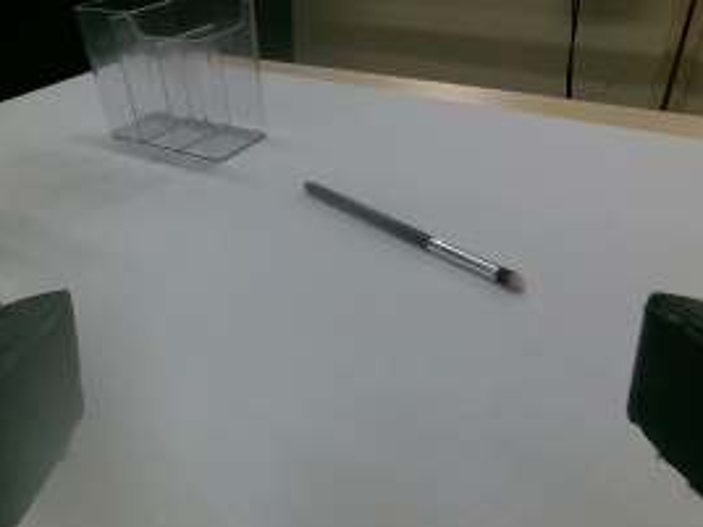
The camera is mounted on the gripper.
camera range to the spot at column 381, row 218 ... 0.318 meters
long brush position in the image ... column 410, row 234
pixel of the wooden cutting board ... No wooden cutting board in this image
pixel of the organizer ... column 174, row 77
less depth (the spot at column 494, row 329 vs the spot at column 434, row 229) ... The spot at column 494, row 329
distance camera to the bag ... Not in frame
